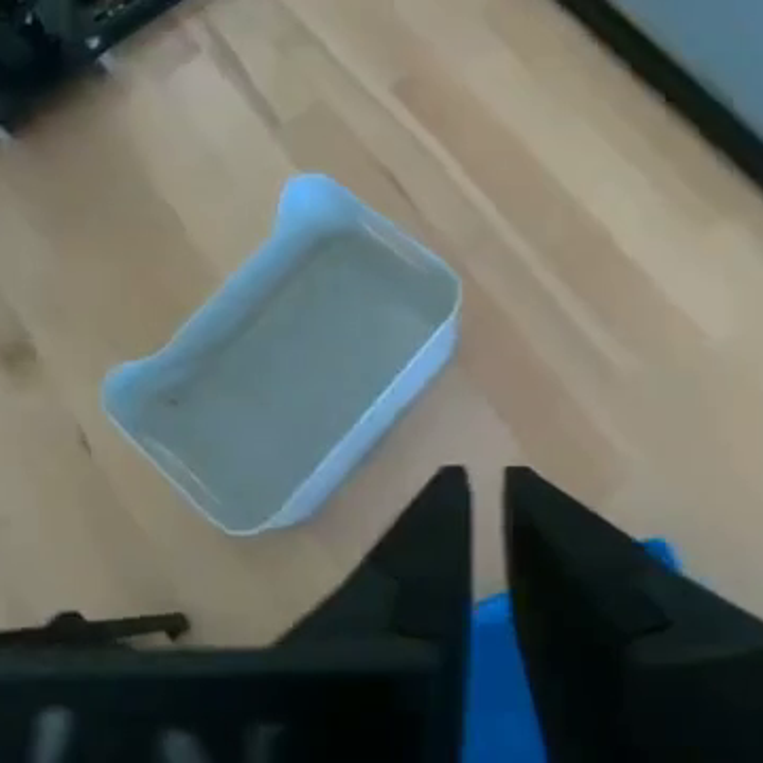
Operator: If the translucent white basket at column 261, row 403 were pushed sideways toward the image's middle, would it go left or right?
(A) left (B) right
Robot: (B)
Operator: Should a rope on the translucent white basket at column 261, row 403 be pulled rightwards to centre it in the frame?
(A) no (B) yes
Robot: (B)
